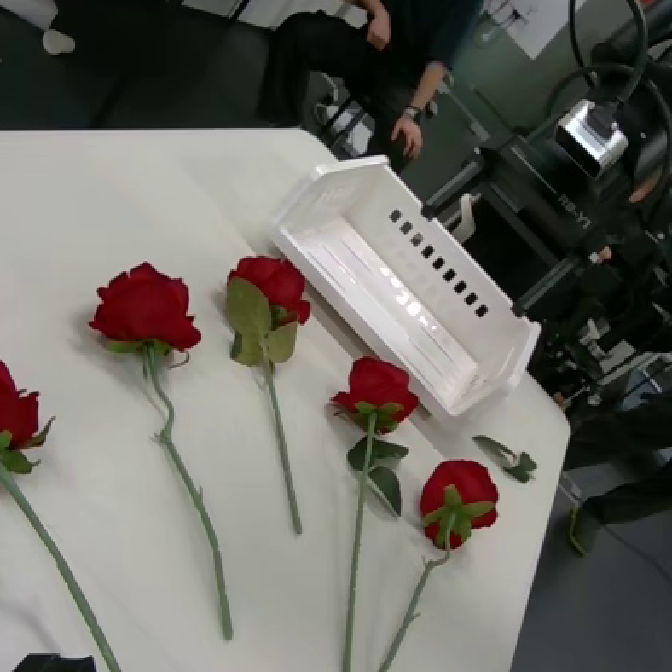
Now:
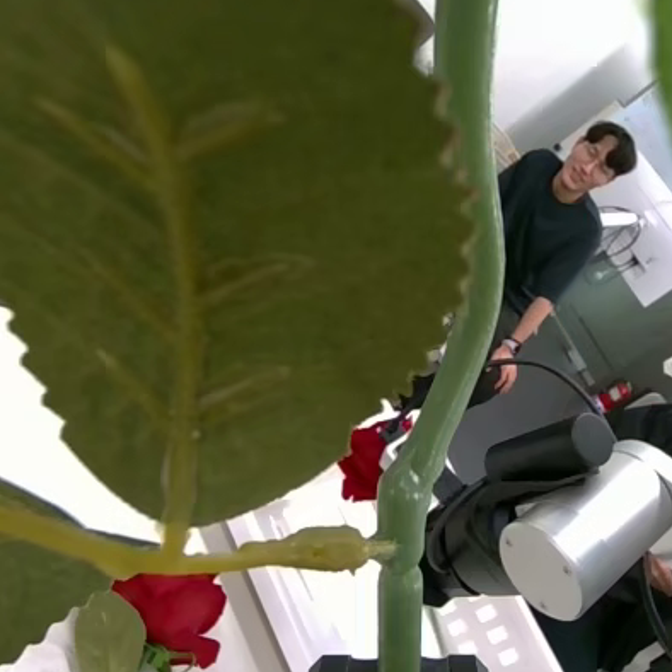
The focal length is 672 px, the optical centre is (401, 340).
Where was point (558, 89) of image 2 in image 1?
out of view
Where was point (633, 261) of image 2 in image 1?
[514, 15]
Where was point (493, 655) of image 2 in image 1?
[470, 312]
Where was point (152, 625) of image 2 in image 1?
[270, 294]
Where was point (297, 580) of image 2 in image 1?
[333, 280]
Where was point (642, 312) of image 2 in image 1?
[531, 67]
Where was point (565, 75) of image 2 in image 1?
out of view
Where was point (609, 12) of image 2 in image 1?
out of view
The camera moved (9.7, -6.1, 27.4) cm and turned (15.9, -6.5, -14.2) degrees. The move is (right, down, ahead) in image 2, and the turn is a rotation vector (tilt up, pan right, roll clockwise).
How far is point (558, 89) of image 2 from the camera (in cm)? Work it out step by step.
In image 1: out of view, so can't triangulate
Depth by eye ≈ 345.3 cm
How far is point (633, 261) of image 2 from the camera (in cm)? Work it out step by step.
In image 1: (514, 15)
Lens distortion: small
Corrected for the turn = (514, 15) rotated by (-15.9, 6.5, 14.2) degrees = (632, 258)
Shift in y = 258 - 261 = -3 px, too small to triangulate
Depth by eye ≈ 357.5 cm
